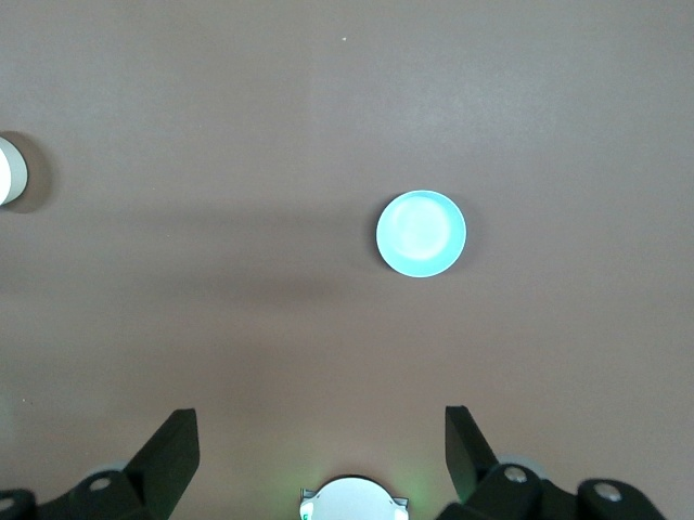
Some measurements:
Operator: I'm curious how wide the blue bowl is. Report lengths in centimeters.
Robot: 12.3 cm
